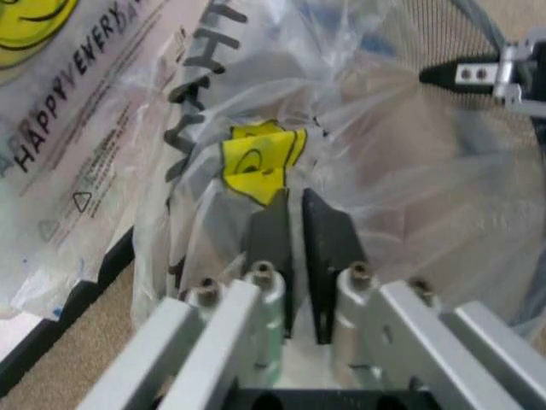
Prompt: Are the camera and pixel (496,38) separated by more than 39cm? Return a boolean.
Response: False

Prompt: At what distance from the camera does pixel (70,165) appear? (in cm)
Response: 27.8

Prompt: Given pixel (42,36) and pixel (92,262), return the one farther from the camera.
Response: pixel (92,262)

